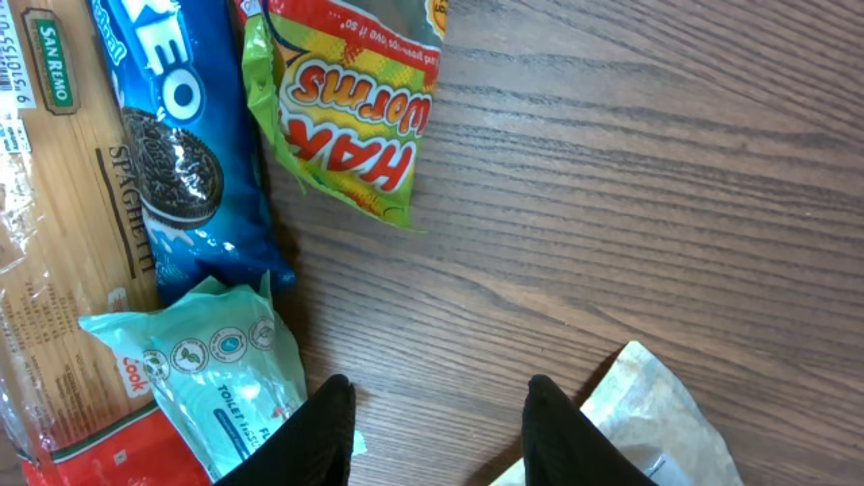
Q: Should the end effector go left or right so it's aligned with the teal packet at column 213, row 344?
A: I'd say left.
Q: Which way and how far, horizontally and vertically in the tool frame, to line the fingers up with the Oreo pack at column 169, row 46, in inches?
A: It's 4 inches to the left and 3 inches up.
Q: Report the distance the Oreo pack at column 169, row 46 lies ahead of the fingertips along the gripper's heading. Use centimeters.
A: About 10 centimeters, forward only.
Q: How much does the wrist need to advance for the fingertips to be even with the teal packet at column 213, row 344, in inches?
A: 3 inches more.
